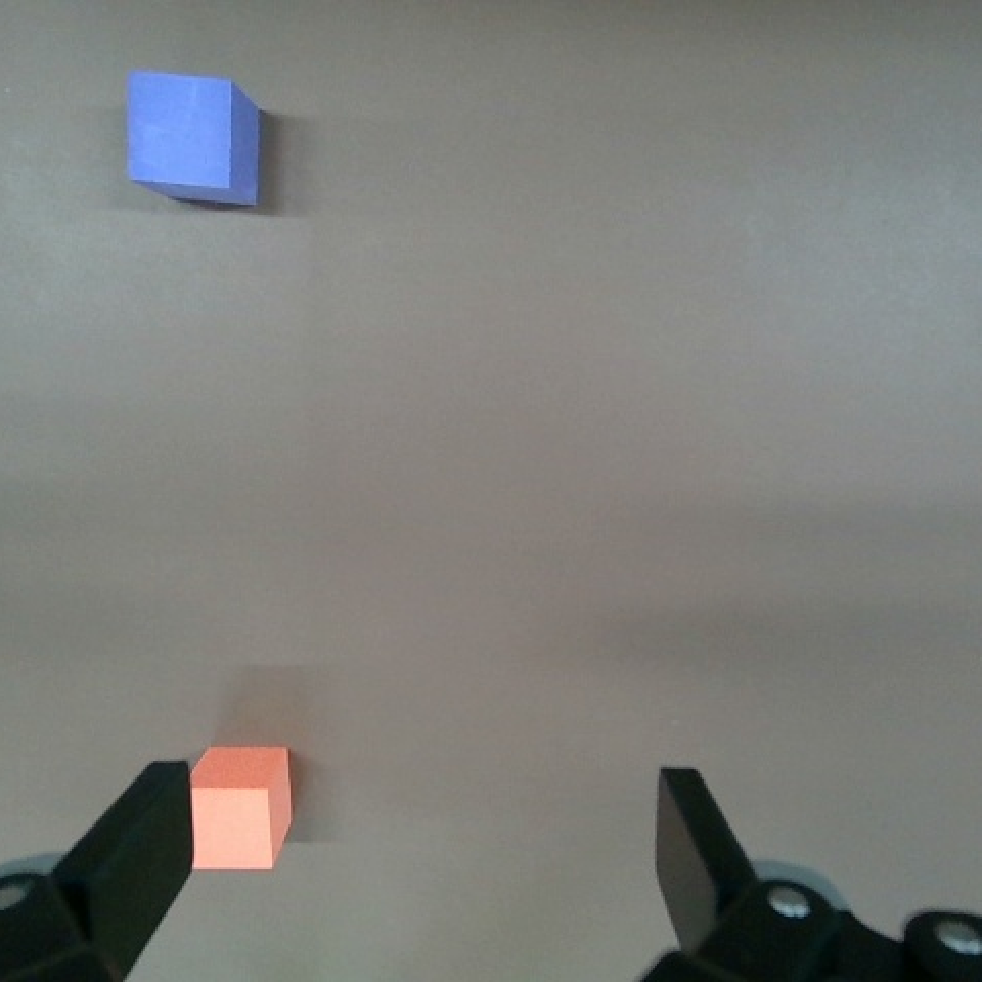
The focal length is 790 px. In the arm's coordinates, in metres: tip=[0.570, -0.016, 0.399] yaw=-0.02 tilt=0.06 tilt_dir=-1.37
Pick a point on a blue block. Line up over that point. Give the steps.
Blue block: pixel (195, 123)
Where the gripper would land: (455, 480)
Offset right in the image: about -0.144 m
Offset up in the image: about 0.221 m
Image right, in the arm's axes = (cos(yaw), sin(yaw)) = (cos(-0.02), sin(-0.02)) = (1.000, -0.020)
Image up, in the arm's axes = (-sin(yaw), cos(yaw)) = (0.020, 1.000)
Move = offset right * image right + offset up * image up = -0.144 * (1.000, -0.020) + 0.221 * (0.020, 1.000) = (-0.140, 0.224) m
New position = tip + move = (0.570, -0.016) + (-0.140, 0.224) = (0.430, 0.208) m
Length of the move = sqrt((-0.140)^2 + 0.224^2) = 0.264 m
Lined up before the move (within 0.02 m)? 0.264 >= 0.02, so no
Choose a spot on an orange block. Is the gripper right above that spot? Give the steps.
Orange block: pixel (240, 782)
Where the gripper would land: (455, 480)
Offset right in the image: about -0.154 m
Offset up in the image: about -0.204 m
Image right, in the arm's axes = (cos(yaw), sin(yaw)) = (cos(-0.02), sin(-0.02)) = (1.000, -0.020)
Image up, in the arm's axes = (-sin(yaw), cos(yaw)) = (0.020, 1.000)
Move = offset right * image right + offset up * image up = -0.154 * (1.000, -0.020) + (-0.204) * (0.020, 1.000) = (-0.158, -0.201) m
New position = tip + move = (0.570, -0.016) + (-0.158, -0.201) = (0.412, -0.217) m
Length of the move = sqrt((-0.158)^2 + (-0.201)^2) = 0.256 m
Lined up (within 0.02 m)? 0.256 >= 0.02, so no
